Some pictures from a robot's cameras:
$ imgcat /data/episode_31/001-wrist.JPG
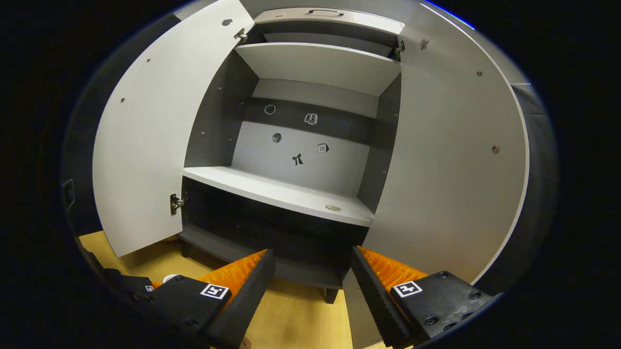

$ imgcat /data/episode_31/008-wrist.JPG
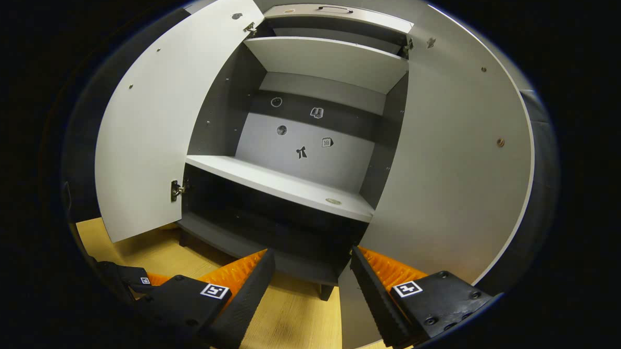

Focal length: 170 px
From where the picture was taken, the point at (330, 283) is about 333 mm away.
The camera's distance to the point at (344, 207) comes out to 328 mm.
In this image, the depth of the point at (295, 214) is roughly 584 mm.
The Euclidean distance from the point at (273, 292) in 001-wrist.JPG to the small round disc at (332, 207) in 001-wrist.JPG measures 349 mm.
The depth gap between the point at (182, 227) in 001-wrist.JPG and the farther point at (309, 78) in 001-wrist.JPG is 149 mm.
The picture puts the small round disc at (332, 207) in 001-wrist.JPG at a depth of 346 mm.
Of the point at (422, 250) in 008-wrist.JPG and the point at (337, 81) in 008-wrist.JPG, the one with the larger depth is the point at (337, 81) in 008-wrist.JPG.
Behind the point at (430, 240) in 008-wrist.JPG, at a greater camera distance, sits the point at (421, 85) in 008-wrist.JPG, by 79 mm.
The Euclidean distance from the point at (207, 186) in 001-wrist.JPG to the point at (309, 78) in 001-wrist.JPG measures 545 mm.
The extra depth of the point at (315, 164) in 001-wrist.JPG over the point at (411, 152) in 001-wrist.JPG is 317 mm.
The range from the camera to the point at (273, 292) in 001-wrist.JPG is 366 mm.
